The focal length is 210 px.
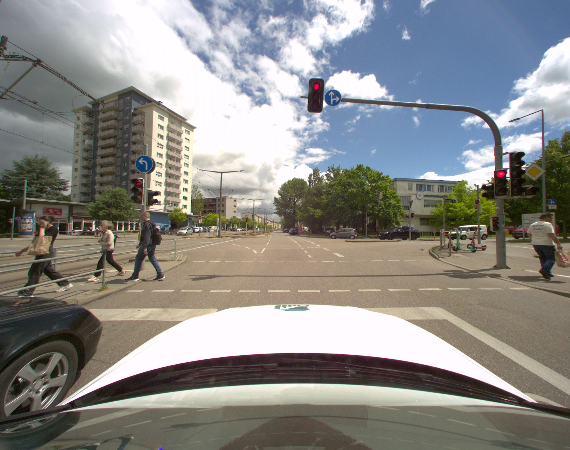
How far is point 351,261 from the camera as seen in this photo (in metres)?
8.88

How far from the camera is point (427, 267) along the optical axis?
7484mm

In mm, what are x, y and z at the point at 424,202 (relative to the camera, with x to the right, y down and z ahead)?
(25590, -3862, 40196)

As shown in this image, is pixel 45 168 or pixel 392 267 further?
pixel 45 168

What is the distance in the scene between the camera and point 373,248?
14.1 meters

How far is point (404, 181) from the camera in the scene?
39.8 metres

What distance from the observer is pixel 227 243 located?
1989 centimetres

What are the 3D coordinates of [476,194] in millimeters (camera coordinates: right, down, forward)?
(31262, -4837, 35474)

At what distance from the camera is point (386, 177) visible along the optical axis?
109 feet

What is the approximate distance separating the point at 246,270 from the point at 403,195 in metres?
39.2

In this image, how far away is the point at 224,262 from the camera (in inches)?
356

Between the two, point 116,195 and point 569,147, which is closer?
point 569,147

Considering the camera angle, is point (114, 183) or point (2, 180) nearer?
point (2, 180)

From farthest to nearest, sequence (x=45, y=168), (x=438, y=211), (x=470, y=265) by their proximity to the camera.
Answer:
(x=45, y=168), (x=438, y=211), (x=470, y=265)

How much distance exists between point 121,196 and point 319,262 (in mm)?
47295

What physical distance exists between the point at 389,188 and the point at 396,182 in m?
2.13

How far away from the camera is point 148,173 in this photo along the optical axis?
23.9 feet

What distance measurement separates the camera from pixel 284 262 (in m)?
8.90

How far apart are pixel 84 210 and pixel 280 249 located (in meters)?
51.0

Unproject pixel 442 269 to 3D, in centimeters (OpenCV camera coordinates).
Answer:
(509, 149, 707)

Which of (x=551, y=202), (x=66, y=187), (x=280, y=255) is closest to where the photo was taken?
(x=280, y=255)

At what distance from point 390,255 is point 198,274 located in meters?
8.62

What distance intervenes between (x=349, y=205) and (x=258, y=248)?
89.4 ft
